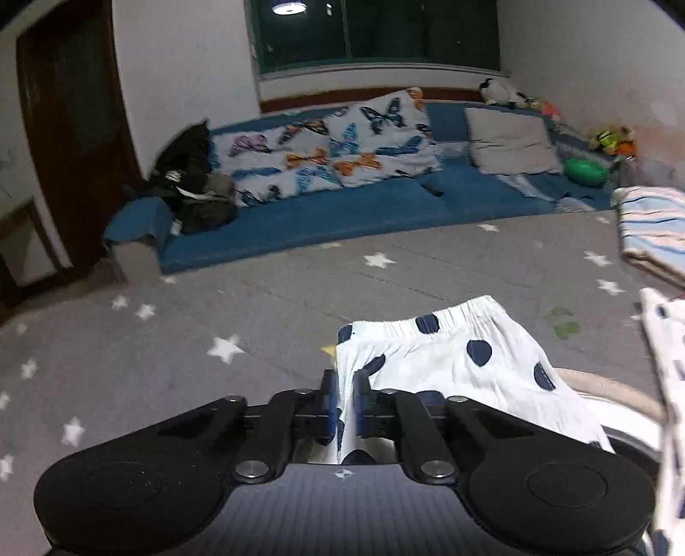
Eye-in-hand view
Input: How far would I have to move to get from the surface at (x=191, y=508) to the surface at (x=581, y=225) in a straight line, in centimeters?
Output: My estimate is 48.7 cm.
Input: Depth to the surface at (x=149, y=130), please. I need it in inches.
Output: 59.3 in.
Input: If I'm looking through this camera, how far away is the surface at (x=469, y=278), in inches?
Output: Maybe 10.8 in.
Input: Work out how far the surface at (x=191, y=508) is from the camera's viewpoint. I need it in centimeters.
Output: I'd estimate 4.6 cm.
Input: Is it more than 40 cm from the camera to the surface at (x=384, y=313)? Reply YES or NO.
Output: NO
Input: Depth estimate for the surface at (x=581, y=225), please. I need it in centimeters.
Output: About 34.6 cm from the camera.
